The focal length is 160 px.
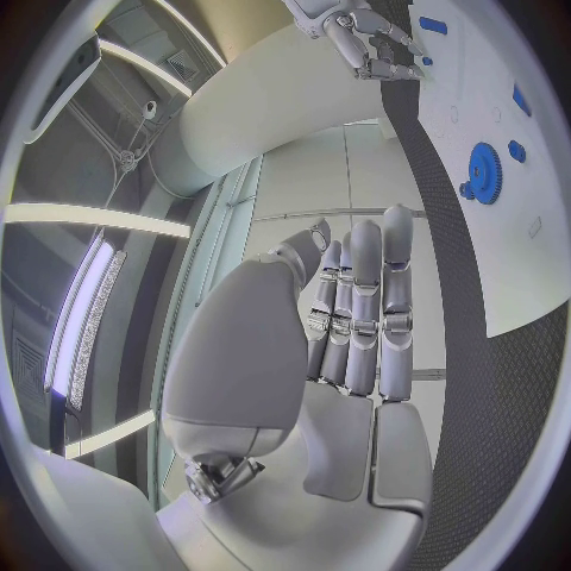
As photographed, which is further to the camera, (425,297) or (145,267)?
(145,267)

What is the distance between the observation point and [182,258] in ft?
4.97

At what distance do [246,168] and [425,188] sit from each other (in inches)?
89.99

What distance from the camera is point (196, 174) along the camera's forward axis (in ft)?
4.68

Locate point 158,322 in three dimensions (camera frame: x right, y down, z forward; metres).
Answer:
(-1.409, 0.310, 1.422)

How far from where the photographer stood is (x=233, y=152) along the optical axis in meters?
1.23

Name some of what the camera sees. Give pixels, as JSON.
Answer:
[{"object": "white task board", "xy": [524, 237]}, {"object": "blue gear", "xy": [483, 173]}, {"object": "black table", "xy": [457, 296]}]

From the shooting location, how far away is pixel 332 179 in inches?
48.40

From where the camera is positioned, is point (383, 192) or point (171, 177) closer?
point (383, 192)

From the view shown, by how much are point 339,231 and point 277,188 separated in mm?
738

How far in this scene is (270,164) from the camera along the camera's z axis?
5.232ft

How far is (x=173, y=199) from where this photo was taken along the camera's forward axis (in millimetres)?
1584

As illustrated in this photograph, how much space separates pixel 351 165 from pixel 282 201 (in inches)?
26.16

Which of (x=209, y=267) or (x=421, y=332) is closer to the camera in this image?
(x=421, y=332)

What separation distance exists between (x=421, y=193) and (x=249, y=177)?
2079 mm

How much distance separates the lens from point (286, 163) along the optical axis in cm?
149.9

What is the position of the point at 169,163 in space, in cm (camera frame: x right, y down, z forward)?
(-126.1, -105.5, 126.0)

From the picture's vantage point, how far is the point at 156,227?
1065mm
